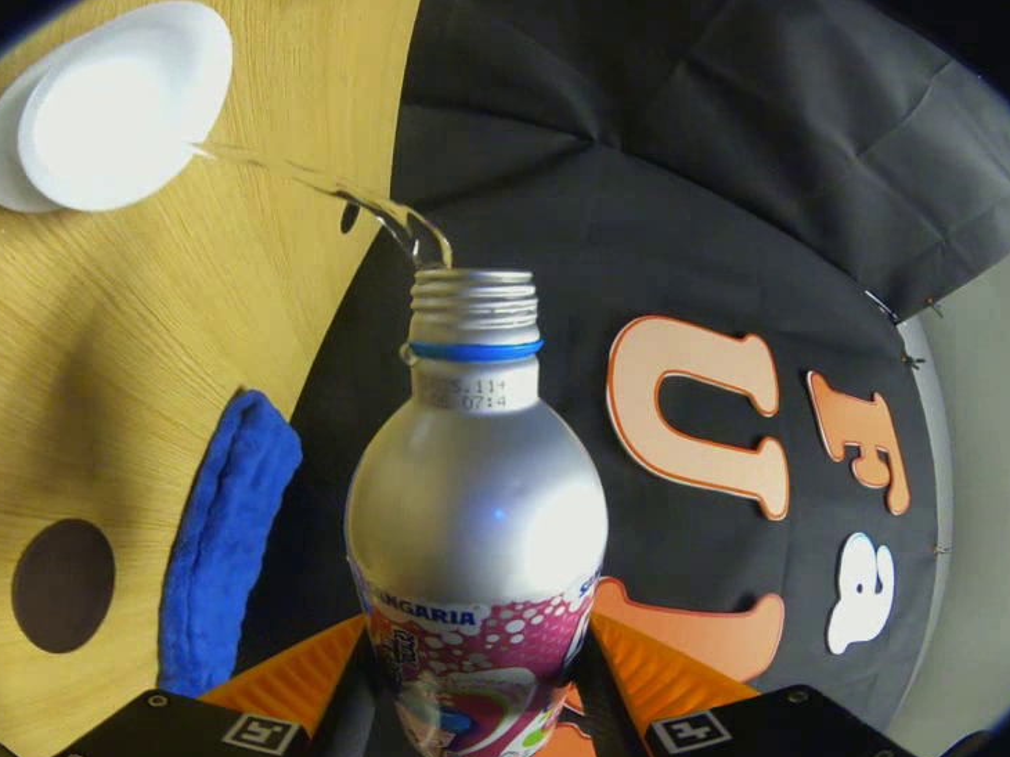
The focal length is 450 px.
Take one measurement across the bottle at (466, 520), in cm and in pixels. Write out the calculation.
True span ≈ 5.6 cm
Edges: (346, 517), (606, 525)
Span in pixels = sqrt((606 - 346)^2 + (525 - 517)^2) = 260 px
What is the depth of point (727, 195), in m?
0.644
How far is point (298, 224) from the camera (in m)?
0.359
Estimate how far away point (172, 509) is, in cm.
27.3
